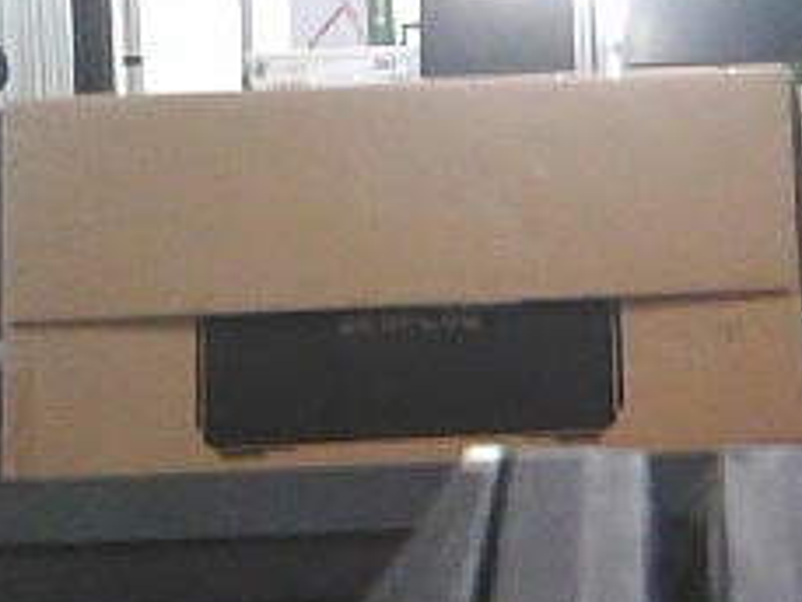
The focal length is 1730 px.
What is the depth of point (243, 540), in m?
1.003
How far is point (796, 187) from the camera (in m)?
1.024
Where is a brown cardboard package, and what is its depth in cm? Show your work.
Location: (376, 271)
Edge pixels: (3, 290), (801, 252)
Apparent span = √((801 − 3)² + (290 − 252)²) = 799 px
Physical span ≈ 47.0 cm
Depth = focal length × physical span / apparent span = 1730 × 47.0 / 799 = 101.8 cm
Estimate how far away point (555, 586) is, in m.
0.091
